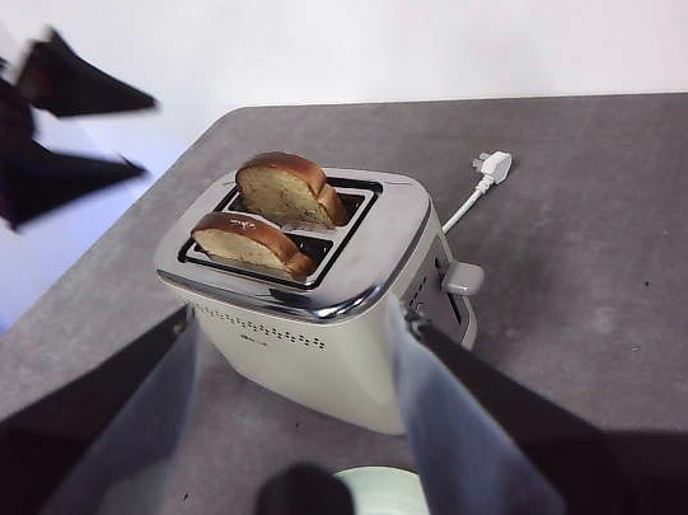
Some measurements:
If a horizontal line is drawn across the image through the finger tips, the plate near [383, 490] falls below it.
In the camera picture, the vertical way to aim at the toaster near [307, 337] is down.
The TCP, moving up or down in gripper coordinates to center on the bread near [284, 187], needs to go 3.6 in down.
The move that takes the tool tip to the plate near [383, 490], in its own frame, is 2.7 in right, 11.7 in down and 8.8 in forward.
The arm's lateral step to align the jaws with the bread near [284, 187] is 0.4 in left.
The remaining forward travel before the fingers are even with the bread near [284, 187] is 13.9 in.
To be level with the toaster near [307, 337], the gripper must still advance 9.8 in.
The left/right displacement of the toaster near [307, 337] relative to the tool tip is 0.3 in right.
